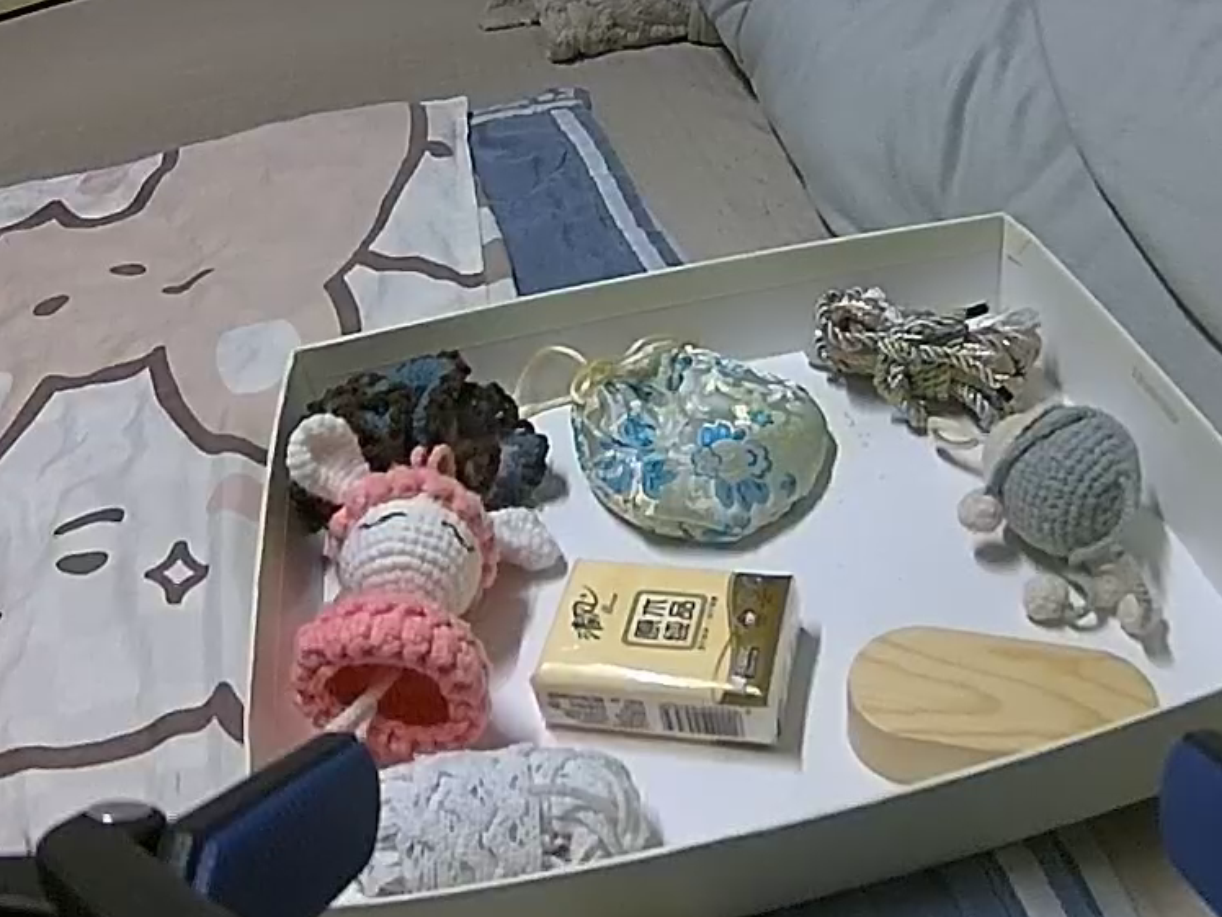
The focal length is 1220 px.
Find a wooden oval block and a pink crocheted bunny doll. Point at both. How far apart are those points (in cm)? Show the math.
Wooden oval block: pixel (1002, 698), depth ≈ 33.0 cm
Pink crocheted bunny doll: pixel (405, 574), depth ≈ 34.6 cm
Gap across the image ≈ 17.5 cm
Depth gap = 34.6 - 33.0 = 1.6 cm
Distance = sqrt(gap across the image^2 + depth gap^2) = sqrt(17.5^2 + 1.6^2) = 17.6 cm
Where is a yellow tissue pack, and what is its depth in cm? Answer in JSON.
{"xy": [672, 639], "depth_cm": 34.7}
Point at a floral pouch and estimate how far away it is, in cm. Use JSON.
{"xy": [700, 442], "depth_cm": 41.0}
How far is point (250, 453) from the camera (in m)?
0.47
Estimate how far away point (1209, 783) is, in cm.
11.3
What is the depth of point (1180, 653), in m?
0.36
